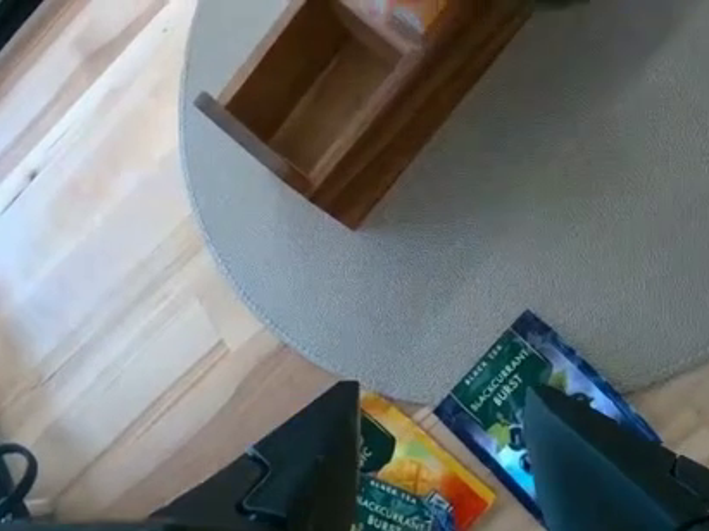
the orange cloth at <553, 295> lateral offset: no orange cloth in this image
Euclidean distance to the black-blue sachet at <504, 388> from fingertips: 144 mm
